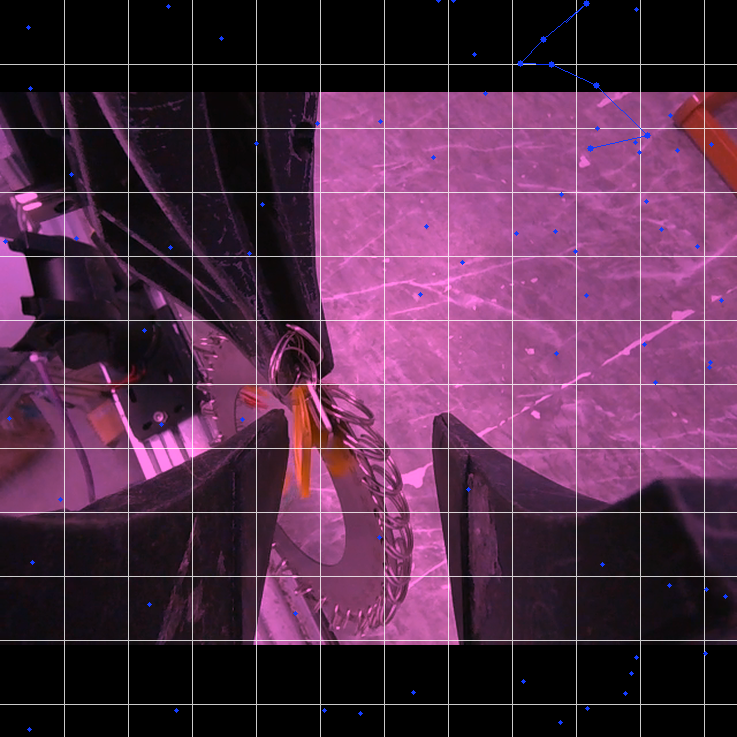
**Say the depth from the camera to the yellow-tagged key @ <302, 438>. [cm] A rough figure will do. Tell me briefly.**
Approximately 15 cm.

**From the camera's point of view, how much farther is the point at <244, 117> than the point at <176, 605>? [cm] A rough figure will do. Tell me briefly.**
Around 4 cm deeper.

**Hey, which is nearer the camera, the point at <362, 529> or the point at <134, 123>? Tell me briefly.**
Closer: the point at <134, 123>

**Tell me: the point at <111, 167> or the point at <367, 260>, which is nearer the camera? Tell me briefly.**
The point at <111, 167>, I think.

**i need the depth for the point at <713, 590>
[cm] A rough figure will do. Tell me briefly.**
Roughly 3 cm from the viewpoint.

